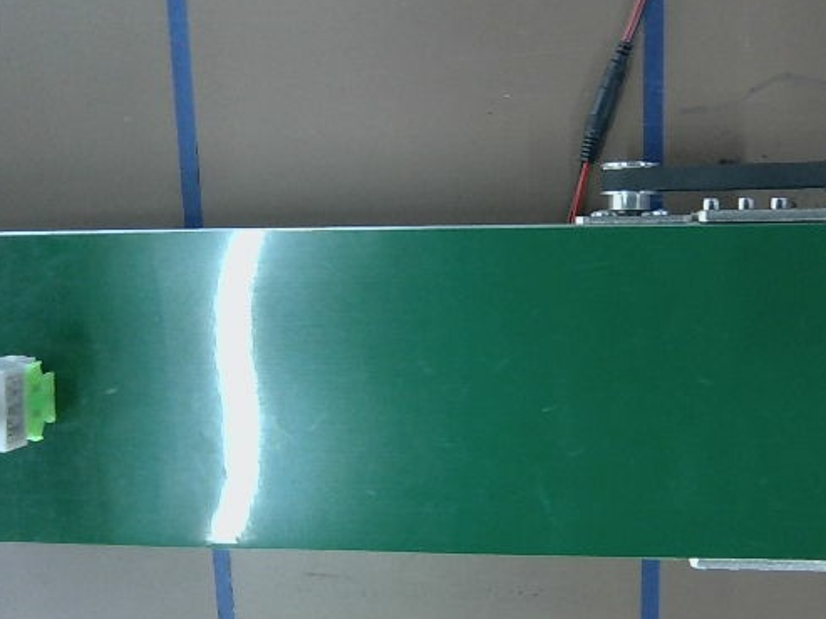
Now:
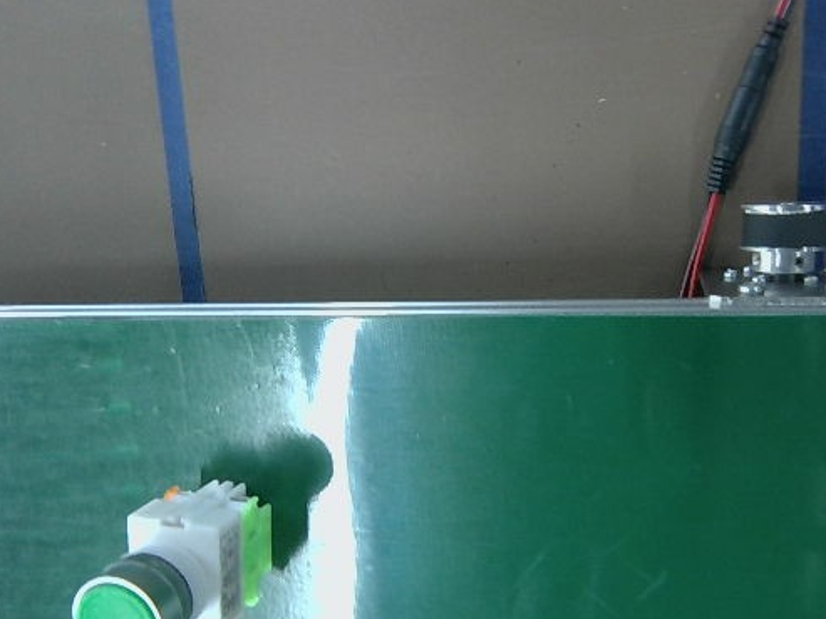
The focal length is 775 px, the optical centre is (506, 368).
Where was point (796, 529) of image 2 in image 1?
[635, 377]
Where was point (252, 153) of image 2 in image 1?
[245, 128]
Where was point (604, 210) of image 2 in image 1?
[508, 174]
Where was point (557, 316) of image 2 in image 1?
[473, 230]
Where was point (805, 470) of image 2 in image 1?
[639, 335]
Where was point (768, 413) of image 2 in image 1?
[614, 295]
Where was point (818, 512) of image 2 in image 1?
[649, 364]
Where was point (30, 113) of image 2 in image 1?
[67, 94]
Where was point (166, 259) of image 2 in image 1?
[173, 208]
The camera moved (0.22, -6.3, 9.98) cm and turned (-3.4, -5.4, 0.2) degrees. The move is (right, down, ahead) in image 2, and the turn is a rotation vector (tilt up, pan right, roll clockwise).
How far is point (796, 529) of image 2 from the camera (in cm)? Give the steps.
Match in image 1: (635, 377)
Lens distortion: small
Corrected for the turn = (635, 377) rotated by (3.4, 5.4, -0.2) degrees = (712, 330)
Disparity in y = 330 − 529 = -199 px
Pixels from centre = 330 − 368 = -38 px
Depth = (focal length × move down − pixels from centre × move ahead) ÷ disparity = (775 × (-6.3) − (-38) × 9.98) ÷ (-199) = (-4882.5 − (-379.24)) ÷ (-199) = -4503.26 ÷ (-199) = 22.6 cm
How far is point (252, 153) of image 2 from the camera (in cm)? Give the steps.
Match in image 1: (245, 128)
Lens distortion: small
Corrected for the turn = (245, 128) rotated by (3.4, 5.4, -0.2) degrees = (319, 85)
Disparity in y = 85 − 153 = -68 px
Pixels from centre = 85 − 368 = -283 px
Depth = (focal length × move down − pixels from centre × move ahead) ÷ disparity = (775 × (-6.3) − (-283) × 9.98) ÷ (-68) = (-4882.5 − (-2824.34)) ÷ (-68) = -2058.16 ÷ (-68) = 30.3 cm
